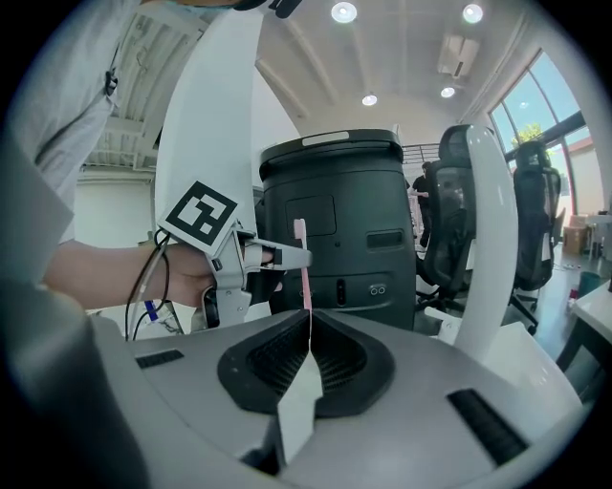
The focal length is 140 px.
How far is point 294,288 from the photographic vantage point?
482 mm

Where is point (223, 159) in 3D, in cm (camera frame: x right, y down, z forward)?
(-23.8, -22.1, 33.1)

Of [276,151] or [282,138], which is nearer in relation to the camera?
[276,151]

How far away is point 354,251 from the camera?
0.42m

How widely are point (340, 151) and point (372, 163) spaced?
10.5cm

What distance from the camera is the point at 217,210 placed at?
0.406ft

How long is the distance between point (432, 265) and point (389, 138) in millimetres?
695

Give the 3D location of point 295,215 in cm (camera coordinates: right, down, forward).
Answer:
(-4.8, -8.0, 45.2)

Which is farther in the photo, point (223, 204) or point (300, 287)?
point (300, 287)

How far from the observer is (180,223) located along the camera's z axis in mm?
103

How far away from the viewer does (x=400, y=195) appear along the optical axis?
40.2 cm

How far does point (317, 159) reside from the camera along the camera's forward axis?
0.42 metres

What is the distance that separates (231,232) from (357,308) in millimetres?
451

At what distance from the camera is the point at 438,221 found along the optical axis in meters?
0.57

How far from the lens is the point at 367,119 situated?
14.333 feet

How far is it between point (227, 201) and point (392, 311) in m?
0.55

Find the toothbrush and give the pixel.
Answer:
[304,271]

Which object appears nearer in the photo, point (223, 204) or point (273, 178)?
point (223, 204)
